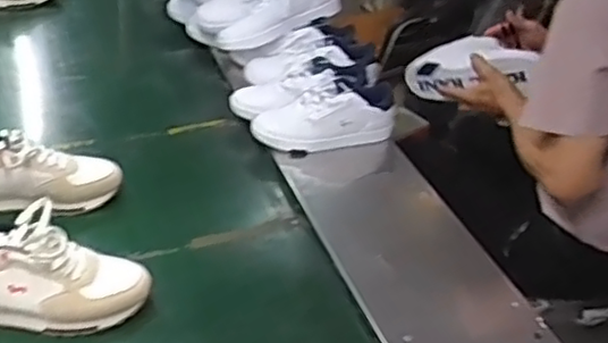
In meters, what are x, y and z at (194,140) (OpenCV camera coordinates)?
(-0.217, -0.062, 1.390)

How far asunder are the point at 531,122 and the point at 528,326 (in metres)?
0.350

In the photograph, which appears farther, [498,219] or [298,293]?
[498,219]

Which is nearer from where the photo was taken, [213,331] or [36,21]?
[213,331]

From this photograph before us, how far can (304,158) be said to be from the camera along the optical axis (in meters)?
1.284

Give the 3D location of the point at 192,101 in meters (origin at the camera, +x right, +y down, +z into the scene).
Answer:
(-0.257, -0.161, 1.618)

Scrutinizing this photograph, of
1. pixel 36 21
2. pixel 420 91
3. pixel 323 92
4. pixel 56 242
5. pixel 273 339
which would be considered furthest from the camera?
pixel 36 21

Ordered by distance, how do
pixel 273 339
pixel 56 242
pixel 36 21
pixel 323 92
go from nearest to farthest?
pixel 56 242, pixel 273 339, pixel 323 92, pixel 36 21

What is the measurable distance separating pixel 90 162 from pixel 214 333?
34.6 centimetres

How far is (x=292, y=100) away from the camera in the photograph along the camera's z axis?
4.271ft

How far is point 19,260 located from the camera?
0.884 meters

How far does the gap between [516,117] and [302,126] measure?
368 mm

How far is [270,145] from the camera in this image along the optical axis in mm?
1286

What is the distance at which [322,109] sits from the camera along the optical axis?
126.6 centimetres

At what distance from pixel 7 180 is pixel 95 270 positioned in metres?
0.235

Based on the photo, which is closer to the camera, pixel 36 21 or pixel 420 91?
pixel 420 91

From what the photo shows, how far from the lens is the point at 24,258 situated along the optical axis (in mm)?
885

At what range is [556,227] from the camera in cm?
122.0

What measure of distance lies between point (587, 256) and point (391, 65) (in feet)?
2.739

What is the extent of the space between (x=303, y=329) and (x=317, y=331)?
2.0cm

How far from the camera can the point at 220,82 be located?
1.562 meters

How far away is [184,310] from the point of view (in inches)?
39.84

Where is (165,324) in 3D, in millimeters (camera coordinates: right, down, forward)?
(-198, 217, 995)
